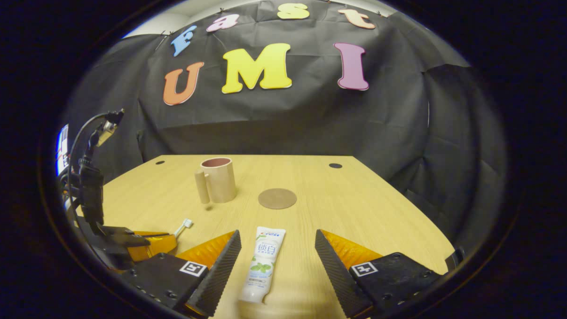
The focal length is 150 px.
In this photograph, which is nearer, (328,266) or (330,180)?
(328,266)

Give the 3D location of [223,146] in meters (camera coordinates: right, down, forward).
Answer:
(-0.301, -0.077, 0.714)

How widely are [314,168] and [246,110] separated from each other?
42.4 cm

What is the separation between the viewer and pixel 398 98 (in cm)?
49.4

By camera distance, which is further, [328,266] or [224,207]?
[224,207]

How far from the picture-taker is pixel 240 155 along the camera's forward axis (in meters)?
0.689

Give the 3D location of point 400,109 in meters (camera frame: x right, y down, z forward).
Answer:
(0.548, -0.274, 0.505)

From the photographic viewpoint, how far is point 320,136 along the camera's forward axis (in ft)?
2.171

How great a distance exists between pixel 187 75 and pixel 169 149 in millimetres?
536

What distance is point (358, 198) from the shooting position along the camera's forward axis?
31.5 centimetres

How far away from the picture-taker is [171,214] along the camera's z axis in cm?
24.2

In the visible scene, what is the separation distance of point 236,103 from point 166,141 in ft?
1.798

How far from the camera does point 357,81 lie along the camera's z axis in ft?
1.716

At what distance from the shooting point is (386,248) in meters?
0.158

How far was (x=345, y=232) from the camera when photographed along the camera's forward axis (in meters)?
0.216

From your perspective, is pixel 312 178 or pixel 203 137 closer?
pixel 312 178

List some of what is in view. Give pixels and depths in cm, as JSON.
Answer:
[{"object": "cup", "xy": [217, 180], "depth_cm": 28.9}, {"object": "white toothpaste tube", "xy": [263, 263], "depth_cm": 15.0}, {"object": "coaster", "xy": [277, 198], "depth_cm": 33.3}]

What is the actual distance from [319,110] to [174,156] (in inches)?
32.46
